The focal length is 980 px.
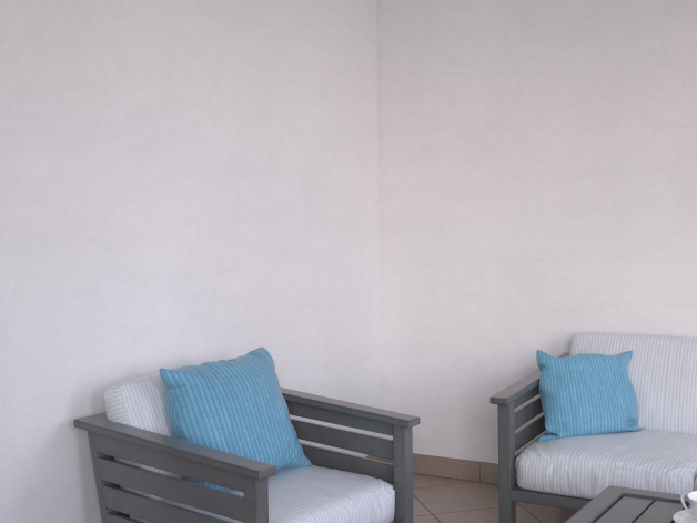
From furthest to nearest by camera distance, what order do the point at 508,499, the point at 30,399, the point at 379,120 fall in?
1. the point at 379,120
2. the point at 508,499
3. the point at 30,399

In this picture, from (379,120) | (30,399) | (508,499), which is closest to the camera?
(30,399)

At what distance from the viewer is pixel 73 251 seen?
3317mm

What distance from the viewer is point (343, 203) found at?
4.64 m

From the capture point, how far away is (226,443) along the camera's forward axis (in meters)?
3.24

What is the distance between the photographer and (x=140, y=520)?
3201 millimetres

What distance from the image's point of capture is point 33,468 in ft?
10.6

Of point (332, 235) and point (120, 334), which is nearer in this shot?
point (120, 334)

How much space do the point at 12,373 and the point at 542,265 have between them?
2.35m

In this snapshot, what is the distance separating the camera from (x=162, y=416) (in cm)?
331

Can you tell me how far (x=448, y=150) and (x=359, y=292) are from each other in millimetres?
810

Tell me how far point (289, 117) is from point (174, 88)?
70 cm

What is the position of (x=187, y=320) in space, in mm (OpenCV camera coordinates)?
(-601, 218, 3776)

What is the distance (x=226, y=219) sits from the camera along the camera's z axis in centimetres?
395

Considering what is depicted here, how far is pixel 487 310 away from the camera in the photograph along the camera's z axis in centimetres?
463

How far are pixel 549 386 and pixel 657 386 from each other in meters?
0.45

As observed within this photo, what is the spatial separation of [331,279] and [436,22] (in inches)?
52.6

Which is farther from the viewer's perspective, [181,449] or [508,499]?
[508,499]

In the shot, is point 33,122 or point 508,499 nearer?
point 33,122

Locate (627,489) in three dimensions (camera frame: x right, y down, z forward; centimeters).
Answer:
(83, 68, 291)

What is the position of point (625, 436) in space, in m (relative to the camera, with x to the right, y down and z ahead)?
(1.07, 0.68, 3.77)

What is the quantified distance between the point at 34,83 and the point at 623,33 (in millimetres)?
2453

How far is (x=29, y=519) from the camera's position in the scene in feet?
10.5
